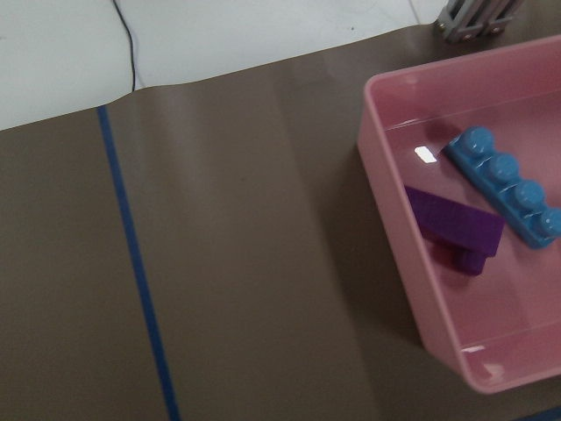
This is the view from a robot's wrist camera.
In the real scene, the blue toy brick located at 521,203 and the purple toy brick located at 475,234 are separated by 5.1 centimeters, point to point.
